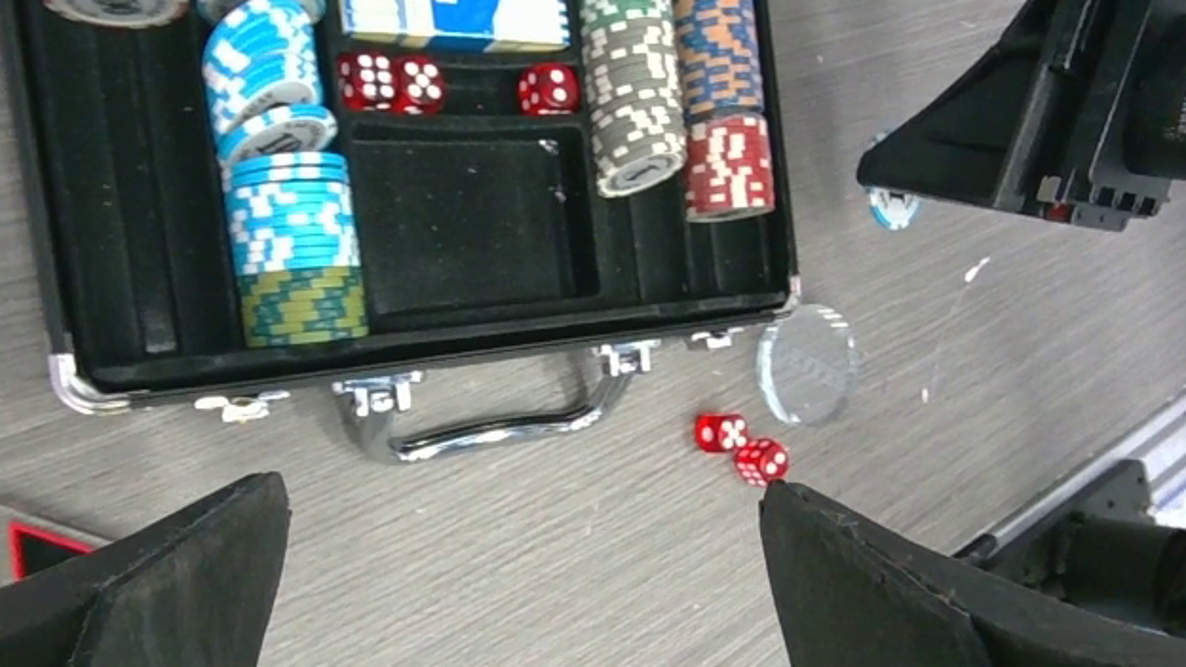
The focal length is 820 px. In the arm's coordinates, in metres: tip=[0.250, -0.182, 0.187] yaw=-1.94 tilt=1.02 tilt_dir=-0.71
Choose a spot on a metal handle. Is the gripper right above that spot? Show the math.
Metal handle: pixel (382, 398)
Where the gripper would land: (301, 465)
Gap right in the image ≈ 0.020 m
Gap up in the image ≈ 0.024 m
Image right, in the arm's axes = (cos(yaw), sin(yaw)) = (cos(-1.94), sin(-1.94)) = (-0.361, -0.933)
Image up, in the arm's axes = (-sin(yaw), cos(yaw)) = (0.933, -0.361)
Move = gap right × image right + gap up × image up = 0.020 × (-0.361, -0.933) + 0.024 × (0.933, -0.361) = (0.015, -0.027) m
Target = tip + move = (0.250, -0.182) + (0.015, -0.027) = (0.265, -0.209) m
Length of the move = √(0.015² + (-0.027)²) = 0.031 m
Lined up (within 0.02 m)? 0.031 ≥ 0.02, so no
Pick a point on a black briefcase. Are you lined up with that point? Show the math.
Black briefcase: pixel (593, 276)
Where the gripper would land: (301, 465)
Gap right in the image ≈ 0.110 m
Gap up in the image ≈ 0.076 m
Image right, in the arm's axes = (cos(yaw), sin(yaw)) = (cos(-1.94), sin(-1.94)) = (-0.361, -0.933)
Image up, in the arm's axes = (-sin(yaw), cos(yaw)) = (0.933, -0.361)
Move = gap right × image right + gap up × image up = 0.110 × (-0.361, -0.933) + 0.076 × (0.933, -0.361) = (0.031, -0.130) m
Target = tip + move = (0.250, -0.182) + (0.031, -0.130) = (0.281, -0.312) m
Length of the move = √(0.031² + (-0.130)²) = 0.134 m
Lined up (within 0.02 m)? 0.134 ≥ 0.02, so no
